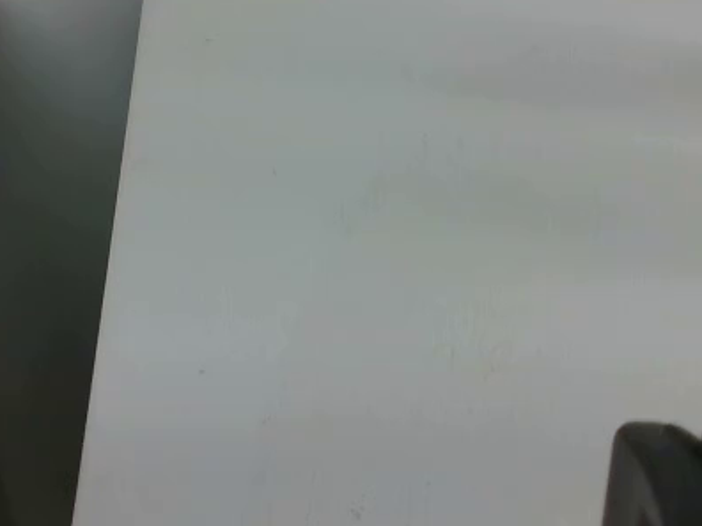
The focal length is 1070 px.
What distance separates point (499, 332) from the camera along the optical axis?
36.2cm

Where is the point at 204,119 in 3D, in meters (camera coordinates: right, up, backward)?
(-0.063, 0.062, -0.456)

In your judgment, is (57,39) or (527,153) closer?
(527,153)

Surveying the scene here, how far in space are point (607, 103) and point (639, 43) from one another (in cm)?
5.9

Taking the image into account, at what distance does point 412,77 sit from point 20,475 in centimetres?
48.7

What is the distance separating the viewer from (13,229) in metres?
0.71

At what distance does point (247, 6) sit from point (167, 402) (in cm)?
26.5

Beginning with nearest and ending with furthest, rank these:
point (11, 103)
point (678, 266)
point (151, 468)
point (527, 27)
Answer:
point (151, 468) < point (678, 266) < point (527, 27) < point (11, 103)

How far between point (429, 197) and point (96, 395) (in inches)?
6.07

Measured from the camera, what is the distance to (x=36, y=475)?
2.652 feet

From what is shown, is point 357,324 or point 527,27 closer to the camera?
point 357,324

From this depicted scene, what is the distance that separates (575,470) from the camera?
1.051ft

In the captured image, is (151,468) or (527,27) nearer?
(151,468)

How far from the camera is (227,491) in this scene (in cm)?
31.0

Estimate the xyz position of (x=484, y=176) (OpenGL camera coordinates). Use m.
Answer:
(0.053, 0.035, -0.429)

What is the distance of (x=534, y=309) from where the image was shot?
37.2 cm

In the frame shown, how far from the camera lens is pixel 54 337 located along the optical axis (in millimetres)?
778

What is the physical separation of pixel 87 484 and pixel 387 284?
0.415 ft

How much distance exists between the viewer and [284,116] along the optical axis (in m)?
0.46

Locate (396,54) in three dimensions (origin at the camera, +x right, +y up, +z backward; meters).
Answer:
(0.021, 0.098, -0.501)

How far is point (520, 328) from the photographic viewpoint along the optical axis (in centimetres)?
36.4

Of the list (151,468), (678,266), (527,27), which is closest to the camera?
(151,468)

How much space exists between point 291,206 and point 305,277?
1.64 inches
